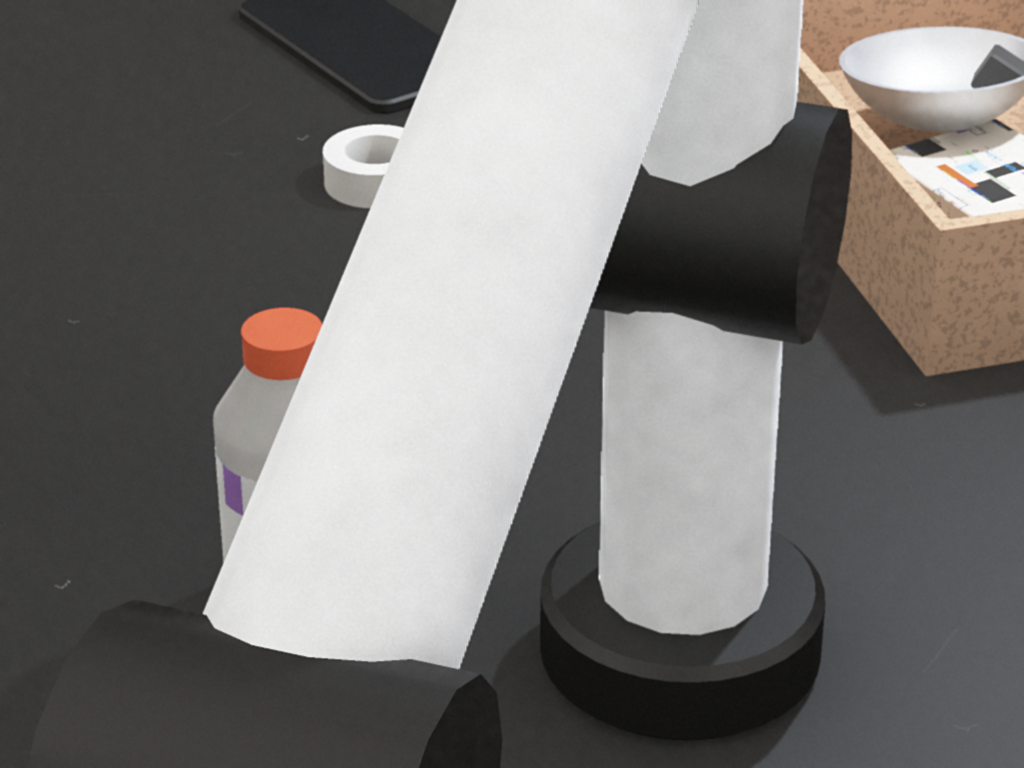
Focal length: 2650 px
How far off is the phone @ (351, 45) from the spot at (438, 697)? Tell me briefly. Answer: Straight line: 89.7 centimetres.
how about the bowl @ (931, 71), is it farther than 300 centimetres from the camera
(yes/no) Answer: No.
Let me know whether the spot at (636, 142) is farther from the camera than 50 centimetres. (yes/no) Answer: Yes.
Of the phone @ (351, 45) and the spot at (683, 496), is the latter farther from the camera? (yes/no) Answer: No.
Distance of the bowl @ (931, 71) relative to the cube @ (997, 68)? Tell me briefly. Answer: 6.4 centimetres or so.
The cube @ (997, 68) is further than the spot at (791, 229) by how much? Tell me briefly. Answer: Something like 44.7 centimetres.
